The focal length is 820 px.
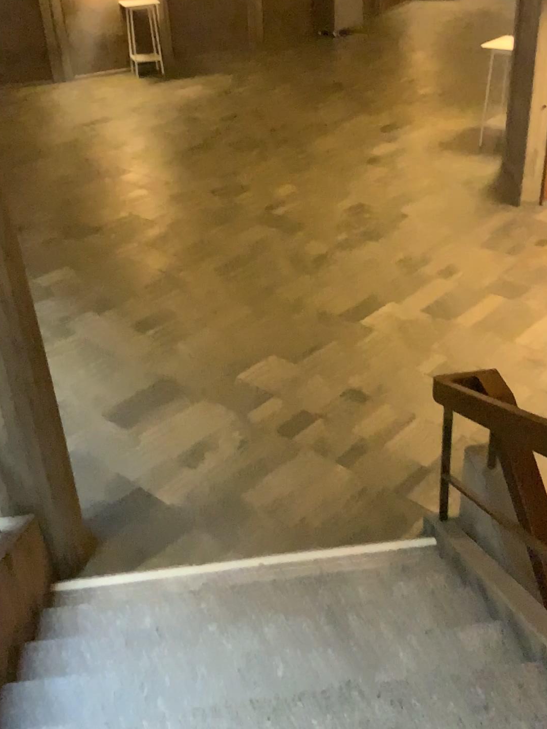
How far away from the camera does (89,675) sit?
3159 millimetres

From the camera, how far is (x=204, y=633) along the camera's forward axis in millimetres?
3447

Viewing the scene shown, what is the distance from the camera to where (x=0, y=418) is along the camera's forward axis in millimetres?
3636

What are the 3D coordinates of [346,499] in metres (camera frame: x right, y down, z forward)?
(0.42, 0.78, 4.73)

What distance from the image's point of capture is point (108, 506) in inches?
189

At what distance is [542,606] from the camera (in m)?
3.17

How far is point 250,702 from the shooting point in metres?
2.83

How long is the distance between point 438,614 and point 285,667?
720 mm

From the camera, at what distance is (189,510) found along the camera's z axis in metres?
4.74

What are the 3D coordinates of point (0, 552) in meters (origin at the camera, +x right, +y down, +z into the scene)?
(-1.09, 0.76, 3.31)

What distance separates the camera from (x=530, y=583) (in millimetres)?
3402

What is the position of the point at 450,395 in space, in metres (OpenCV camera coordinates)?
(0.78, 0.14, 3.62)

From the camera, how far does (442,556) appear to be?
157 inches
